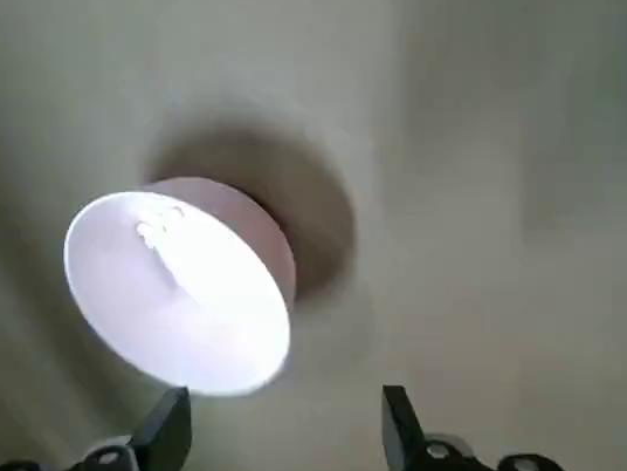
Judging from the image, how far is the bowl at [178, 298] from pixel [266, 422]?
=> 4.7 in
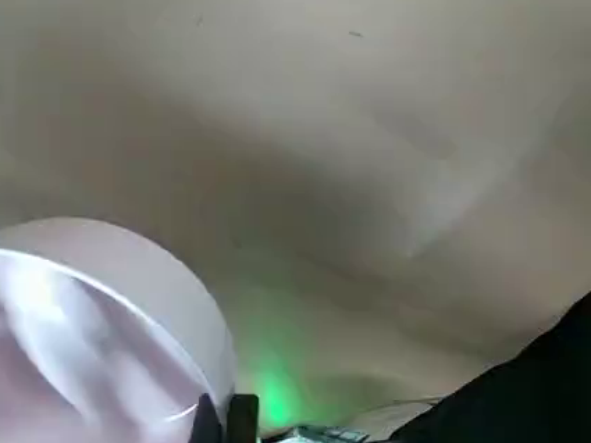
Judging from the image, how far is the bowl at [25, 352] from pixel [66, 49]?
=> 7.9 in
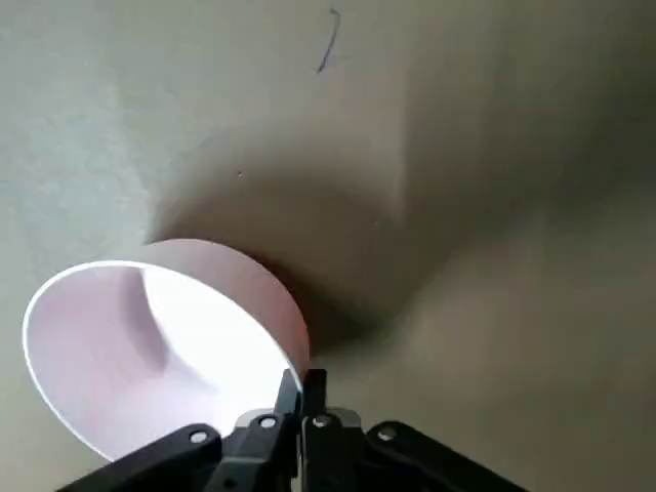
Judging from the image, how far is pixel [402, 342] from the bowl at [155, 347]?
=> 4.9 in
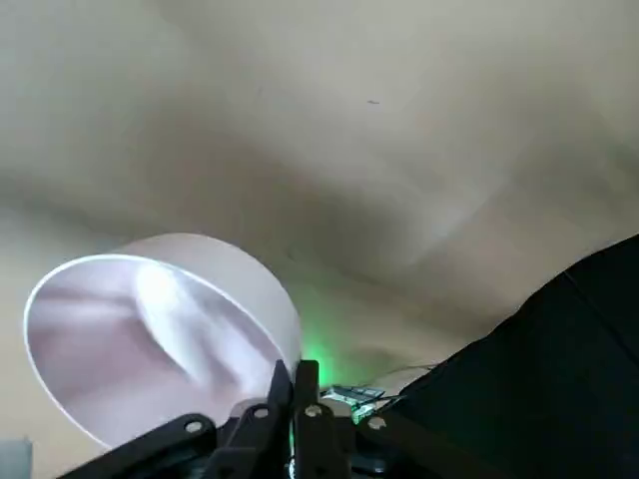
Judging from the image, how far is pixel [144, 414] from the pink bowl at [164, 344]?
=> 1.4 in
